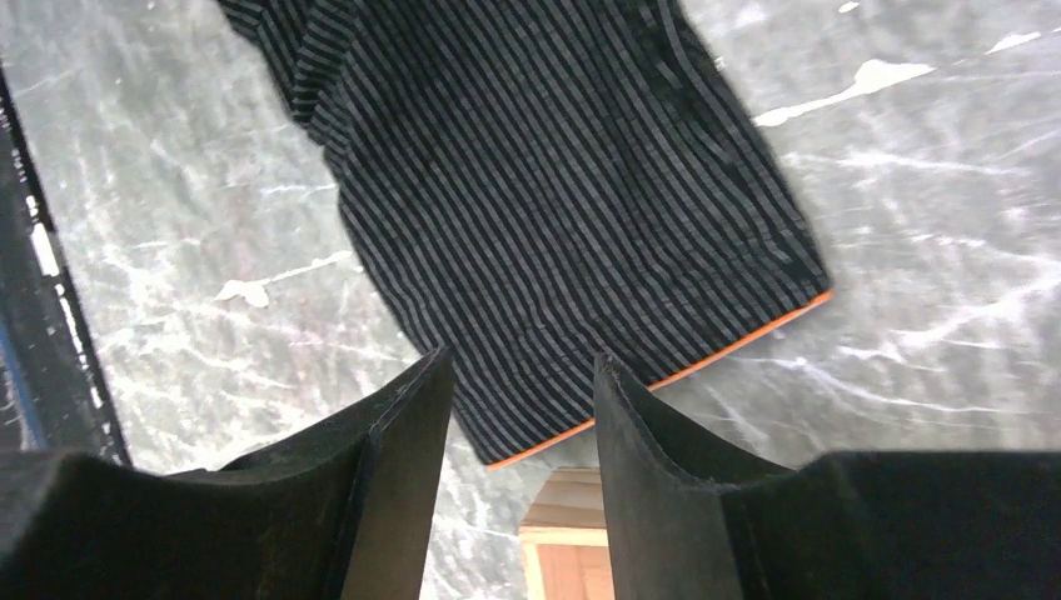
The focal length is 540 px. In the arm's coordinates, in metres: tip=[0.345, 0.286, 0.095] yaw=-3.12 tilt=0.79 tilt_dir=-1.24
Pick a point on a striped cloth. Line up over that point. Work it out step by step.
Striped cloth: pixel (576, 225)
Going straight down, the gripper lands at: (572, 328)
Offset right in the image ~ 0.000 m
Offset up in the image ~ 0.039 m
Image right, in the arm's axes = (cos(yaw), sin(yaw)) = (cos(-3.12), sin(-3.12)) = (-1.000, -0.022)
Image up, in the arm's axes = (-sin(yaw), cos(yaw)) = (0.022, -1.000)
Move = offset right * image right + offset up * image up = 0.000 * (-1.000, -0.022) + 0.039 * (0.022, -1.000) = (0.001, -0.039) m
Goal = tip + move = (0.345, 0.286) + (0.001, -0.039) = (0.346, 0.247) m
Length of the move = sqrt(0.001**2 + (-0.039)**2) = 0.039 m
Lined up before moving (within 0.02 m)? 0.039 >= 0.02, so no
